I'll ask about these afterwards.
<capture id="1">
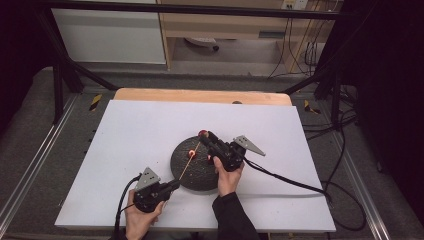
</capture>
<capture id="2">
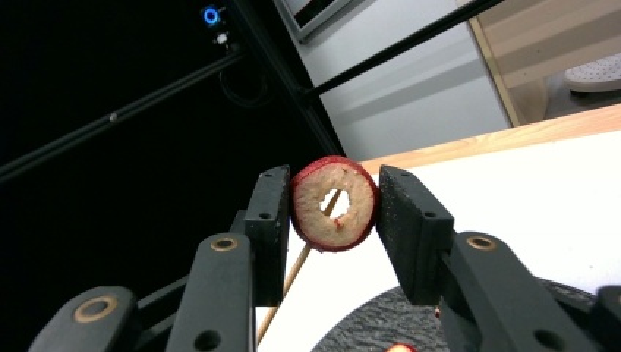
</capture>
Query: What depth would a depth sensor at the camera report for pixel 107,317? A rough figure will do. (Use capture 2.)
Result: 52 millimetres
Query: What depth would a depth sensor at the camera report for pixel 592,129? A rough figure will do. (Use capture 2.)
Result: 312 millimetres
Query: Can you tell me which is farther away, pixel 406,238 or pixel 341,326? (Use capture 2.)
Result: pixel 341,326
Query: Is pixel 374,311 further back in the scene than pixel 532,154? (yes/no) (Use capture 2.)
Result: no
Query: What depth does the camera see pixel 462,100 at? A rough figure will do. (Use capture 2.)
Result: 1459 millimetres
